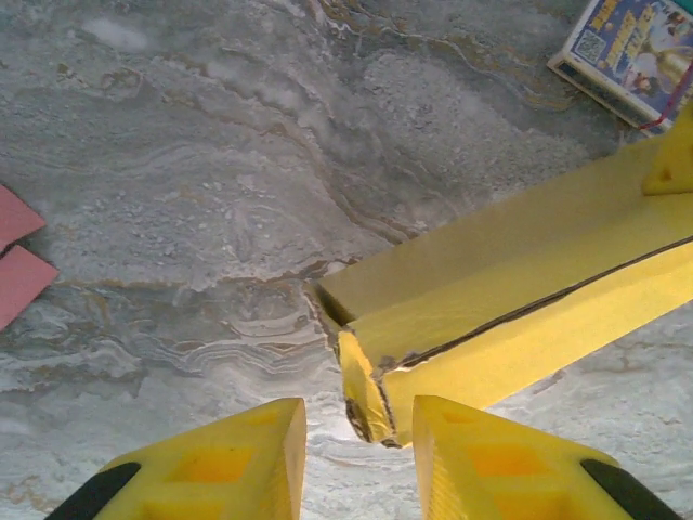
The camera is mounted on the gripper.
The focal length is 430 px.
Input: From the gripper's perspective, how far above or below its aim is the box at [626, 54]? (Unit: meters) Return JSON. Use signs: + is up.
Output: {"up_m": 0.074}
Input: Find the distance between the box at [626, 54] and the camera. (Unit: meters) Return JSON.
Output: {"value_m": 0.236}
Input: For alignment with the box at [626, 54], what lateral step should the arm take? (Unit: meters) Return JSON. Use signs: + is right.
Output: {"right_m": 0.151}
